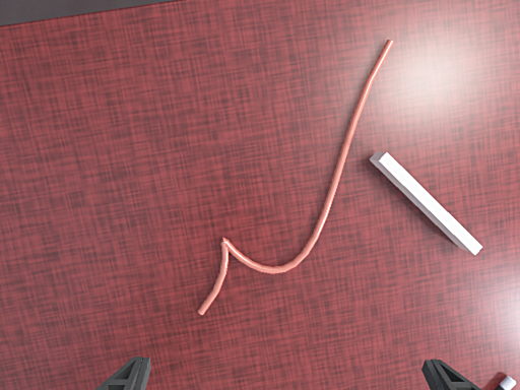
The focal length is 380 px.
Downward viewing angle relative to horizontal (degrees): 81
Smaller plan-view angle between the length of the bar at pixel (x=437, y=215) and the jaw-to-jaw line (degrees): 41
